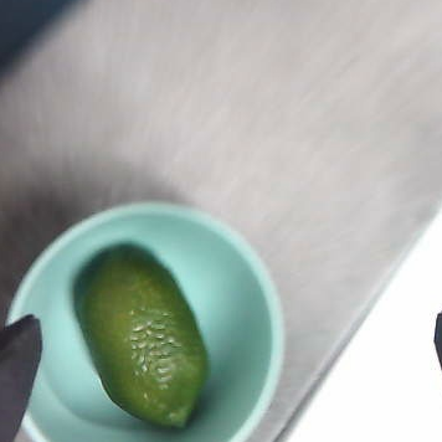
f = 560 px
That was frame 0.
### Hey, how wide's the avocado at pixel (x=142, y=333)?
1.9 inches

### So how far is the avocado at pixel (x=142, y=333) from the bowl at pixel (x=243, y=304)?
2.0 inches

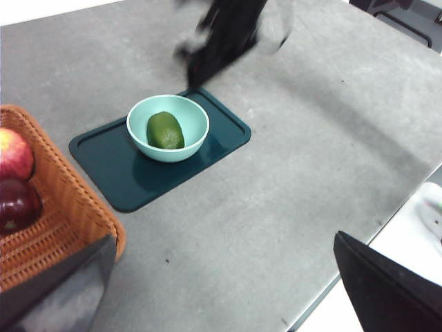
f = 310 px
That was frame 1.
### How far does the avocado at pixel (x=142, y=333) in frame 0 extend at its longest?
3.5 inches

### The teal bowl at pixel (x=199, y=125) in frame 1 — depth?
19.7 inches

